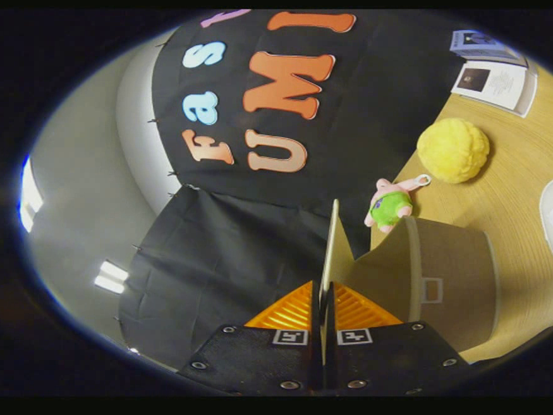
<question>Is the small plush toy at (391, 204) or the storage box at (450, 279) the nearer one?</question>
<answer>The storage box.</answer>
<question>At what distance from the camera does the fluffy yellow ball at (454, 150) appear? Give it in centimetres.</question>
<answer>22.5 cm.</answer>
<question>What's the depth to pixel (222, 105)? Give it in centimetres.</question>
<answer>77.2 cm.</answer>
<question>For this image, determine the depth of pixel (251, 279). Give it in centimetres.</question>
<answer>93.5 cm.</answer>
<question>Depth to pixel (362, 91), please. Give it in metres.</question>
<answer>0.558 m.</answer>
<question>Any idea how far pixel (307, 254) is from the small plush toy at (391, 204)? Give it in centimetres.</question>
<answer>68.2 cm.</answer>
